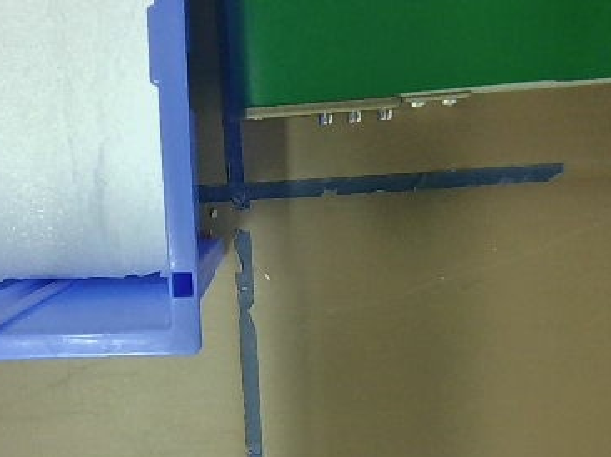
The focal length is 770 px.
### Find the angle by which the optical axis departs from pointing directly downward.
5 deg

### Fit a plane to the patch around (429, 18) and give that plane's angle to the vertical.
89 deg

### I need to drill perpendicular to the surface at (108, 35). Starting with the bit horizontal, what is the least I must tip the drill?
89 deg

